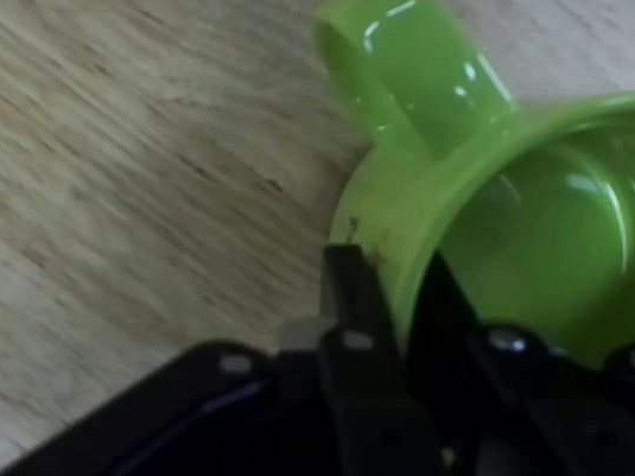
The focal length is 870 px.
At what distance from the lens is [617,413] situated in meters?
0.11

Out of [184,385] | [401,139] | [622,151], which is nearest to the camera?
[184,385]

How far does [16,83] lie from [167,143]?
0.04 metres

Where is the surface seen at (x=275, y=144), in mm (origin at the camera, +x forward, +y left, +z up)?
(238, 12, 26)

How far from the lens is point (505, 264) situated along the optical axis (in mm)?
234

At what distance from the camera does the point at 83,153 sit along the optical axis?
0.23m

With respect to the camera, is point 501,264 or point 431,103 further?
point 501,264

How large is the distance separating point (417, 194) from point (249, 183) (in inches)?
3.22

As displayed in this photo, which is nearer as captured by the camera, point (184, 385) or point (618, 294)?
point (184, 385)

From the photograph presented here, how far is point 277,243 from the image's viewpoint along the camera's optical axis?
0.788ft

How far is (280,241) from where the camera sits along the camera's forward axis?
24.0cm

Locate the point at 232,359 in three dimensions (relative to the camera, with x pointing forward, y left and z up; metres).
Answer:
(0.121, 0.012, -0.017)

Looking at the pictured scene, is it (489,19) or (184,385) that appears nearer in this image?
(184,385)

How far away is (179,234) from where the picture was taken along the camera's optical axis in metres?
0.24

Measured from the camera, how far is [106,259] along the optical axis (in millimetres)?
237

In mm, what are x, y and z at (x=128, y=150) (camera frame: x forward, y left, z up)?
(235, 52, 24)

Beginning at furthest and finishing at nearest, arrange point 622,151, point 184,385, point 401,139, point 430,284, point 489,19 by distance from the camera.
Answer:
1. point 489,19
2. point 622,151
3. point 401,139
4. point 430,284
5. point 184,385

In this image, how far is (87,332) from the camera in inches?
9.38

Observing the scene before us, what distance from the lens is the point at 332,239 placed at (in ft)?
0.75

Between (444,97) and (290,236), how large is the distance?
8.1 centimetres

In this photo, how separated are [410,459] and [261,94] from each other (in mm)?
156

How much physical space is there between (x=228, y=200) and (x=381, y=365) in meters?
0.12
